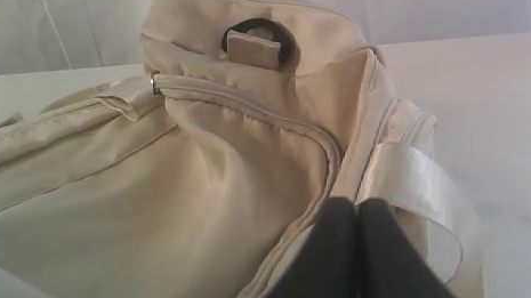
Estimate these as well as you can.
(1) Guess how far the bag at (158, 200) is from the lens. [cm] Tell me briefly.
Solution: Close to 38.5 cm.
(2) Which way should I jog the tool to line it up with the bag, left or right? Tell me briefly.
Solution: Easy: left.
